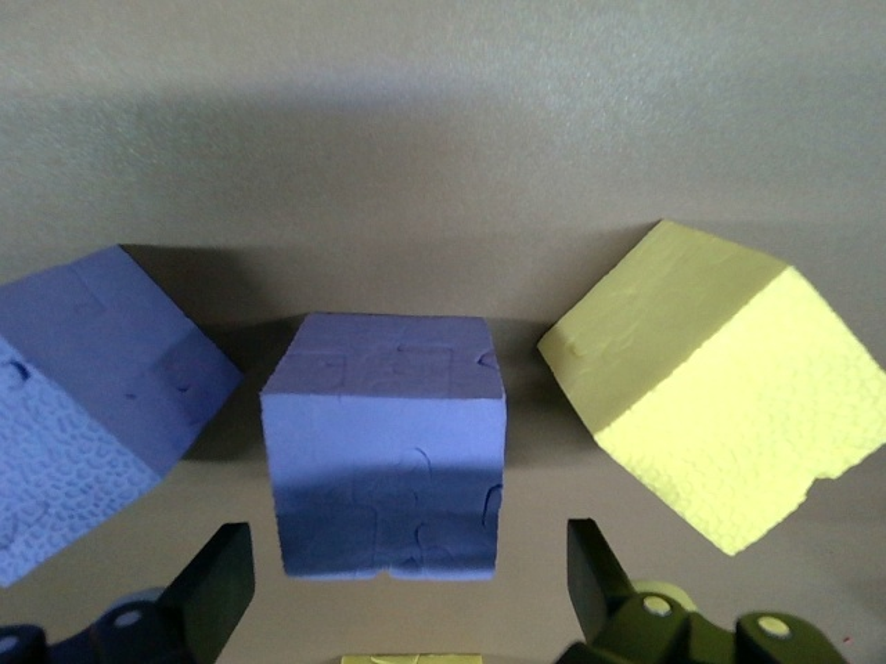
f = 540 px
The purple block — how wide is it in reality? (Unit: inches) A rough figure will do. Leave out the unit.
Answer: 2
